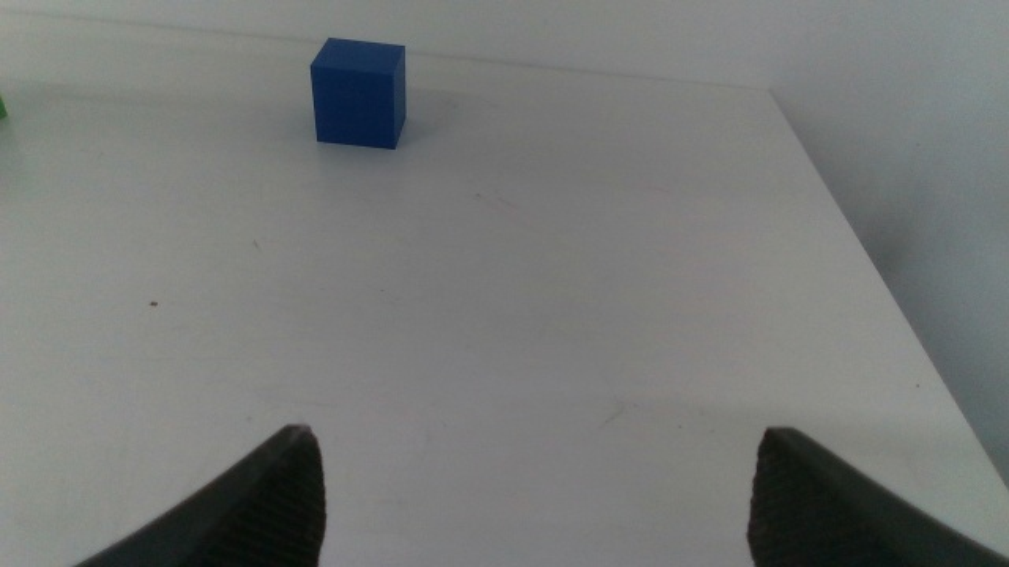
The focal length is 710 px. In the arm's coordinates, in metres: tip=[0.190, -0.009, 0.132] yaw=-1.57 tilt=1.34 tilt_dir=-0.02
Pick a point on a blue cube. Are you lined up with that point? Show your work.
Blue cube: pixel (357, 92)
Going straight down, the gripper lands: below the picture
Gap right in the picture ≈ -0.095 m
Gap up in the picture ≈ 0.358 m
Picture right, in the arm's axes = (cos(yaw), sin(yaw)) = (cos(-1.57), sin(-1.57)) = (0.001, -1.000)
Picture up, in the arm's axes = (-sin(yaw), cos(yaw)) = (1.000, 0.001)
Move = gap right · picture right + gap up · picture up = -0.095 · (0.001, -1.000) + 0.358 · (1.000, 0.001) = (0.358, 0.095) m
Target = tip + move = (0.190, -0.009) + (0.358, 0.095) = (0.548, 0.086) m
Distance to move = √(0.358² + 0.095²) = 0.370 m
Lined up (within 0.02 m)? 0.370 ≥ 0.02, so no
